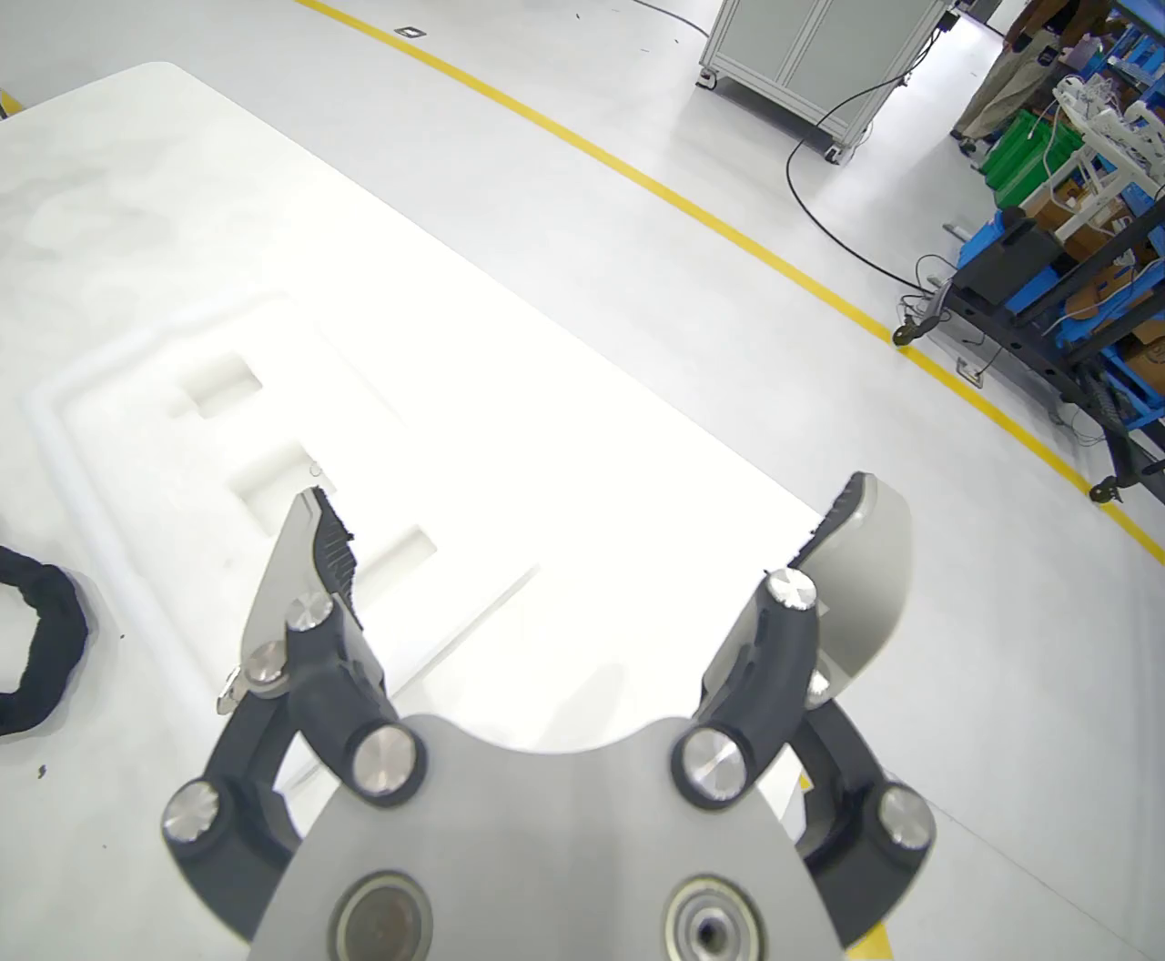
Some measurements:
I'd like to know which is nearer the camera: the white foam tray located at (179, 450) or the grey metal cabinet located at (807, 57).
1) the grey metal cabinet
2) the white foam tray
2
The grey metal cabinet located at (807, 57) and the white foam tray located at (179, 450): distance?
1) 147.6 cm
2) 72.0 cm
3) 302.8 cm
3
